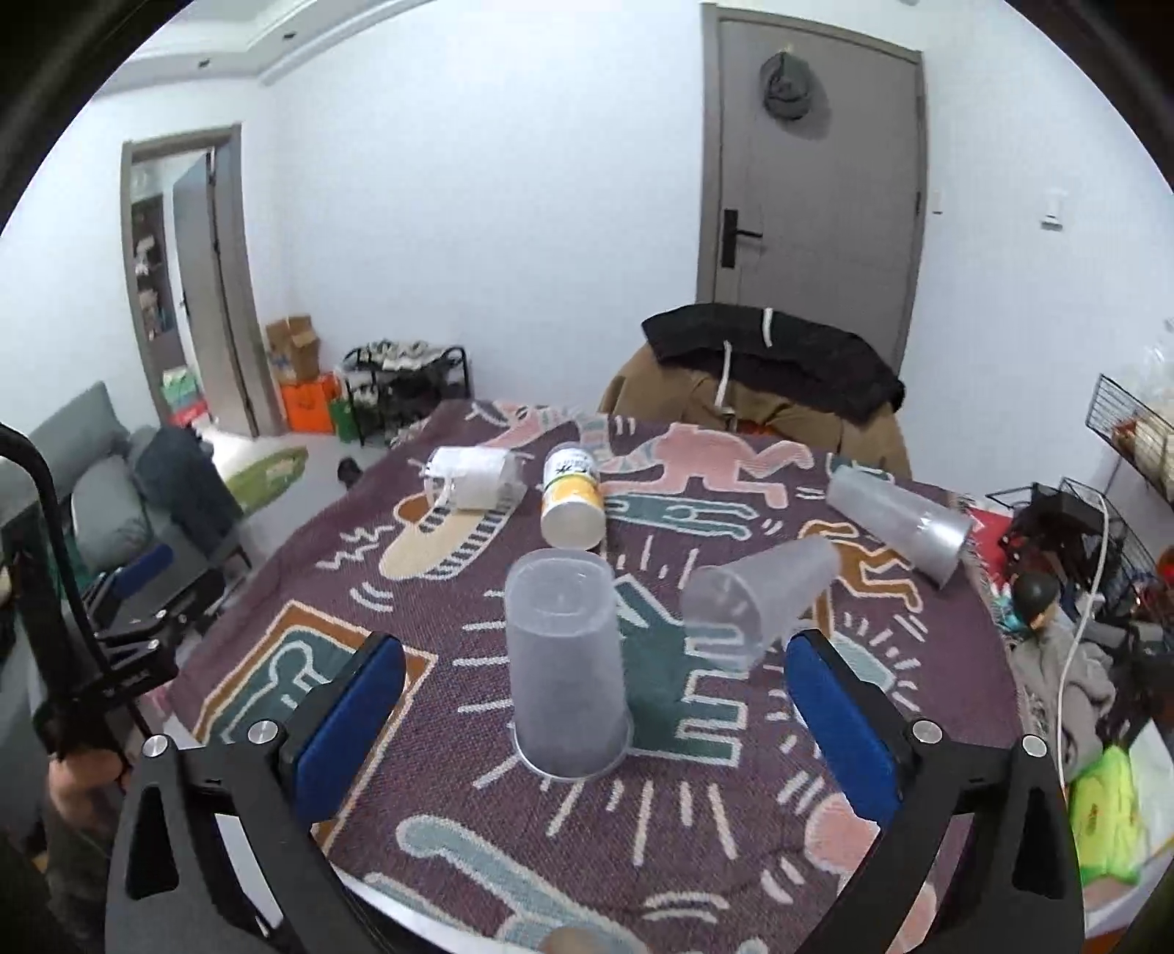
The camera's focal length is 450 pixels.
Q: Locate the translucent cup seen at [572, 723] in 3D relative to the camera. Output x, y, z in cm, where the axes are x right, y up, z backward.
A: (-1.2, -12.4, -23.5)
